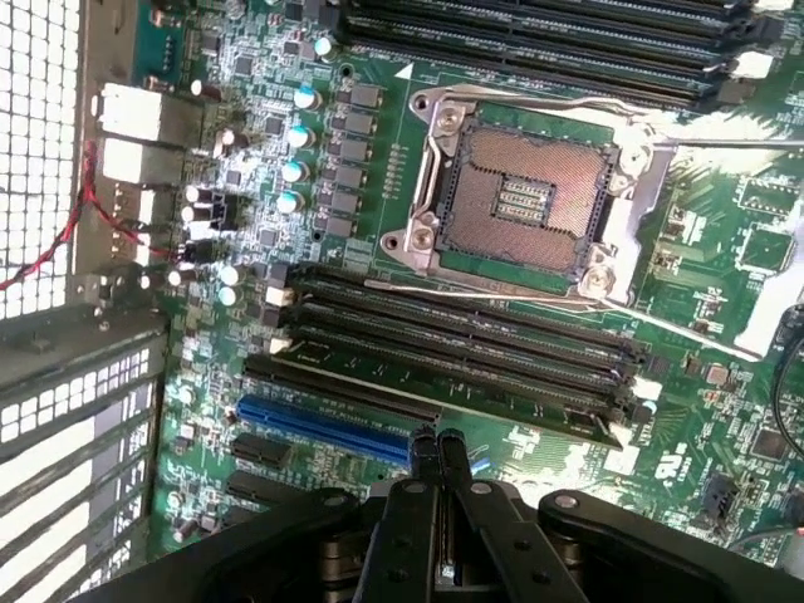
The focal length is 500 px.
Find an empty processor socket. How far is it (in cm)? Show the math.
Pixel: (521, 202)
Edges: (455, 184), (599, 214)
Size in pixels = √((599 − 455)² + (214 − 184)²) = 147 px
Physical size ≈ 5.6 cm
Distance from the camera = focal length × physical size ÷ size in pixels = 500 × 5.6 ÷ 147 = 19.0 cm
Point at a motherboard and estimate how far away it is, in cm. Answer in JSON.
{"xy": [705, 377], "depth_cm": 19.5}
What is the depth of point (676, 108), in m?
0.176
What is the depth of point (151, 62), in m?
0.200
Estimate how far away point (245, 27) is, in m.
0.199
